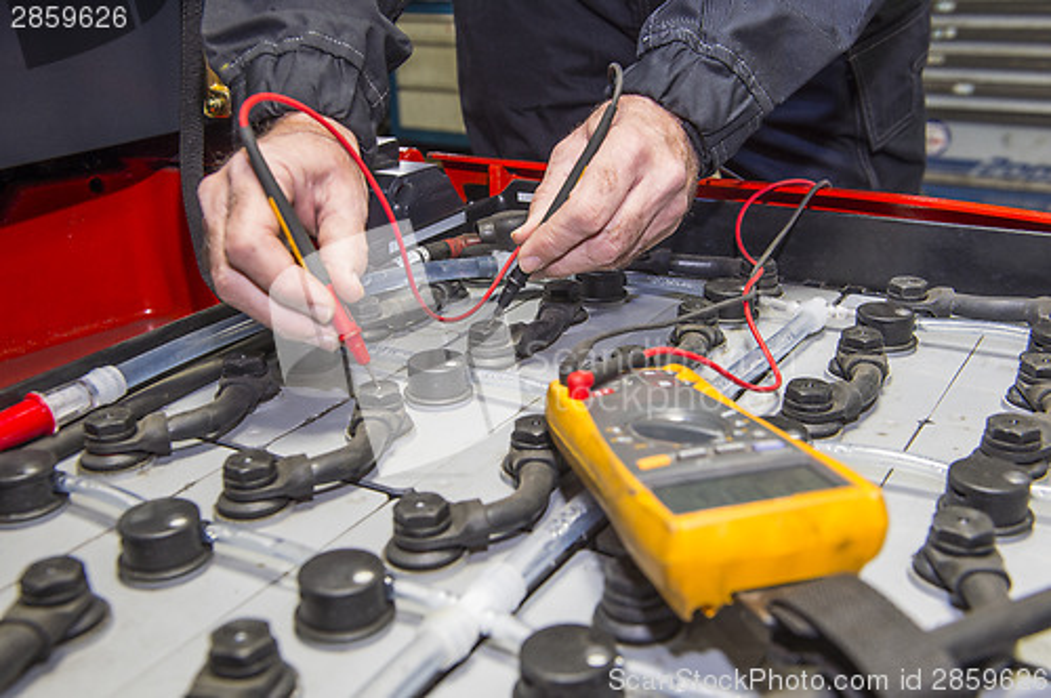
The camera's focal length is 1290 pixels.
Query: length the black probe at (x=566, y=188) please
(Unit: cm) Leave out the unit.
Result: 16.5
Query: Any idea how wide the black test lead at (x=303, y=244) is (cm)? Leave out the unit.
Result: 1.2
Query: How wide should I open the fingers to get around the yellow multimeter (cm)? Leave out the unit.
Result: 8.0
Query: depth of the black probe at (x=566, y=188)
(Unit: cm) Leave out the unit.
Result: 71.4
